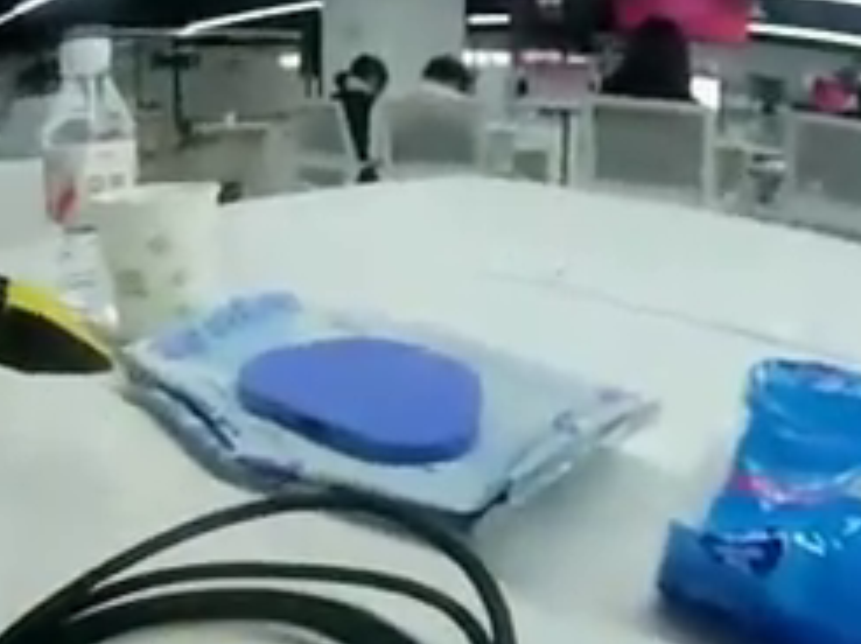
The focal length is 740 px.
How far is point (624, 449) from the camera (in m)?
0.276
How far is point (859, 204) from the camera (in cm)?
208.3
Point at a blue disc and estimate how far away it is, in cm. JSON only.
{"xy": [369, 397], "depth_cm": 28.5}
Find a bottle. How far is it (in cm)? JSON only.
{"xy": [89, 134], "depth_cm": 39.5}
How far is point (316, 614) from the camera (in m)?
0.184
